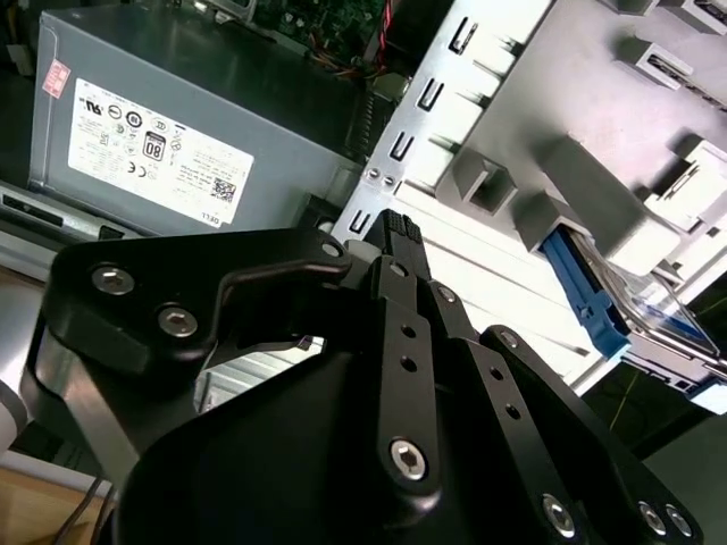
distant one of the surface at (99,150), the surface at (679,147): surface at (679,147)
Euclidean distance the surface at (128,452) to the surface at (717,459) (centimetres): 205
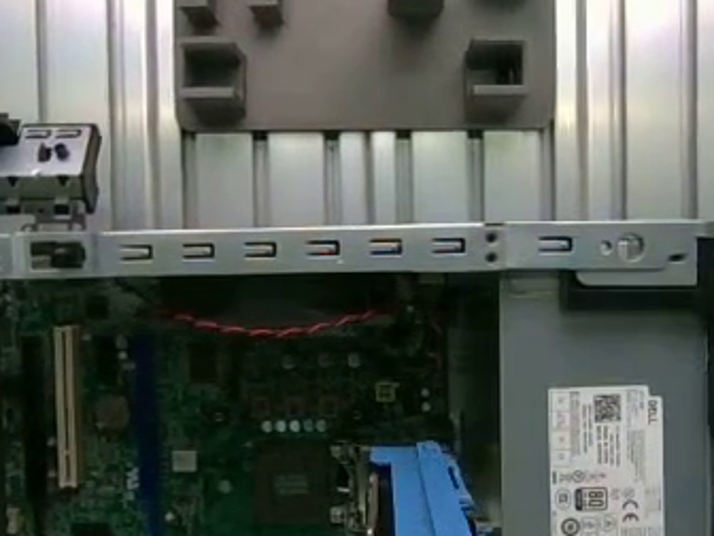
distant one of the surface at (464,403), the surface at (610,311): surface at (464,403)
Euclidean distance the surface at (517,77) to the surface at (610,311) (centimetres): 17
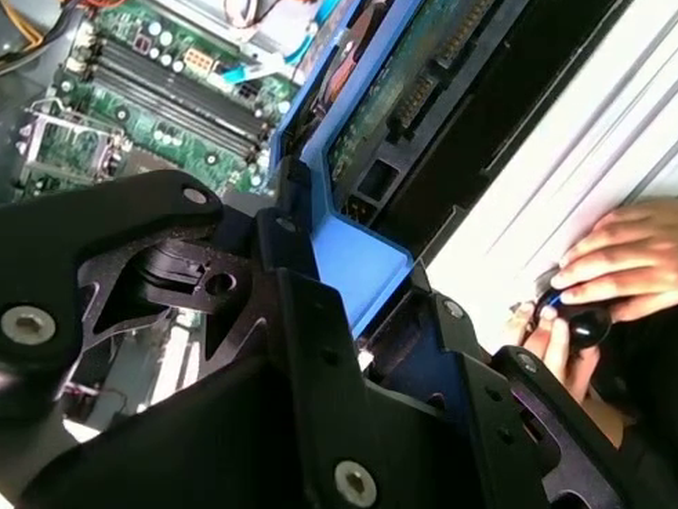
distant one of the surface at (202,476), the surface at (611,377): surface at (611,377)
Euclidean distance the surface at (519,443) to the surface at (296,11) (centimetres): 36
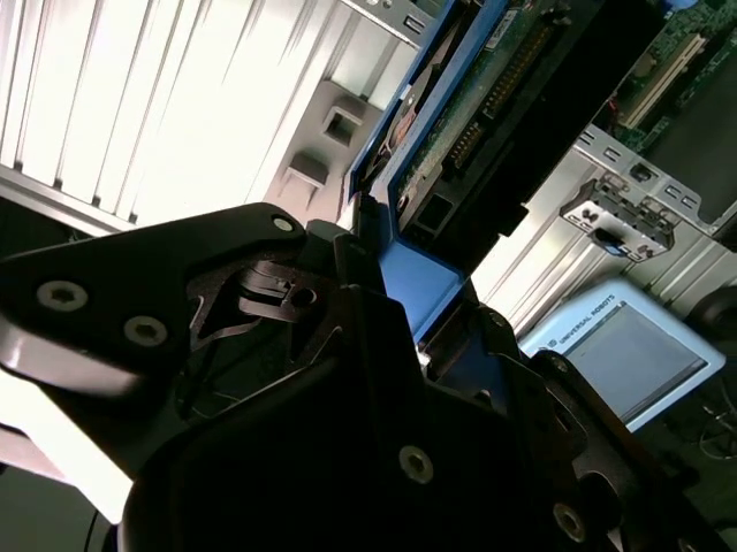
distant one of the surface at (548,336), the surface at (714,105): surface at (548,336)
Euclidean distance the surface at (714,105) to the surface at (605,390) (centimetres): 35
